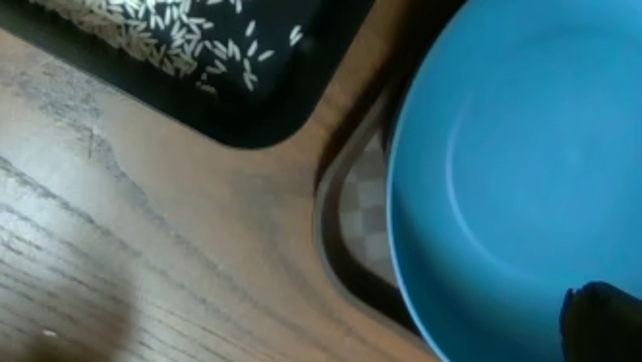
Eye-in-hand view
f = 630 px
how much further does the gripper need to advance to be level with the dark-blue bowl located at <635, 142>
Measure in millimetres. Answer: It's 175 mm.
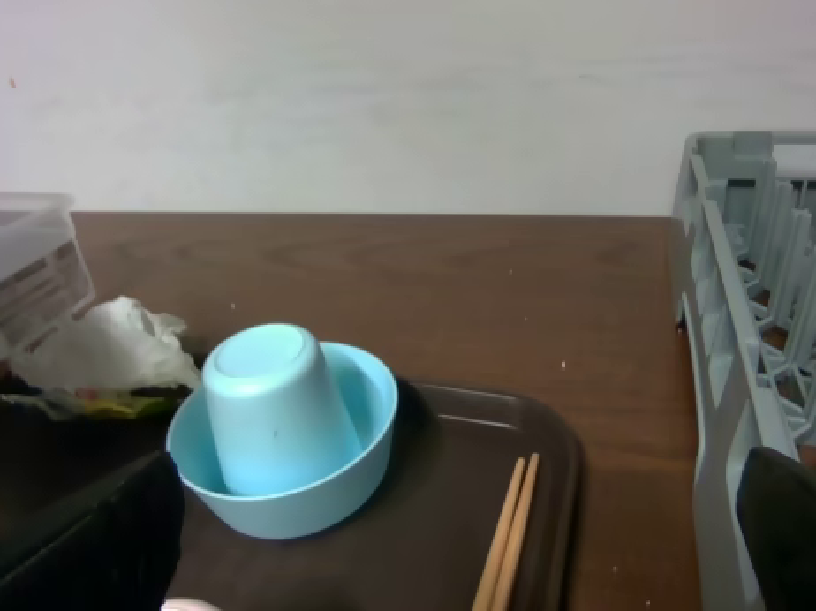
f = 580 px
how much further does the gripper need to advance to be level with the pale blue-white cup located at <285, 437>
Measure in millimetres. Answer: It's 141 mm.
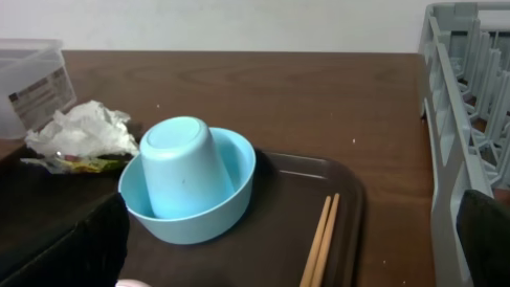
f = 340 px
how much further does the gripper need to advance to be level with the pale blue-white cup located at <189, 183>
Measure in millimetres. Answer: It's 142 mm.
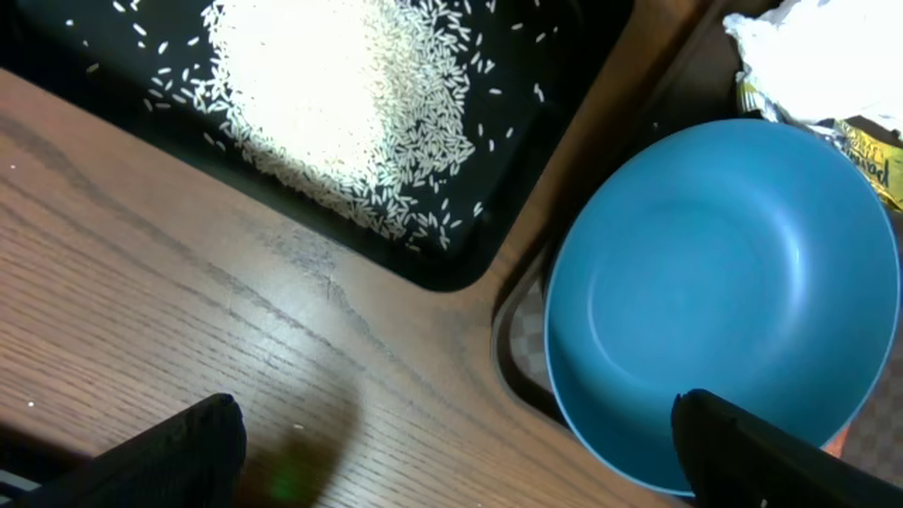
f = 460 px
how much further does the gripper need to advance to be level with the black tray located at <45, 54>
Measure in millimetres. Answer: It's 168 mm.
